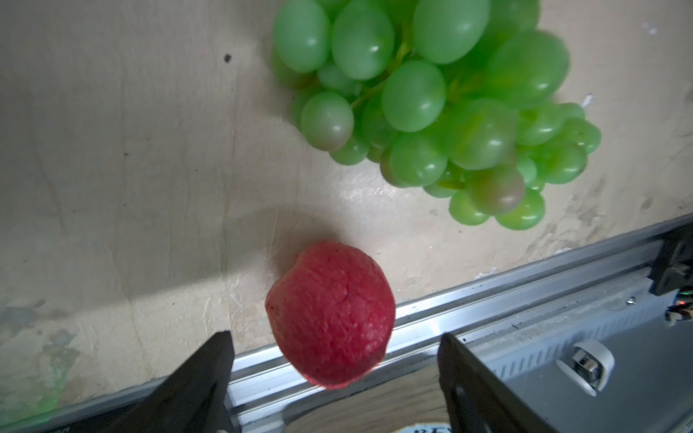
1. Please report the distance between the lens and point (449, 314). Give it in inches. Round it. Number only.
7
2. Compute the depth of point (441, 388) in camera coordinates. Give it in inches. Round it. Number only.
4
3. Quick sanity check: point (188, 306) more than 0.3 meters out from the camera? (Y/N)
N
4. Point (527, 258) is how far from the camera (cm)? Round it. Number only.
19
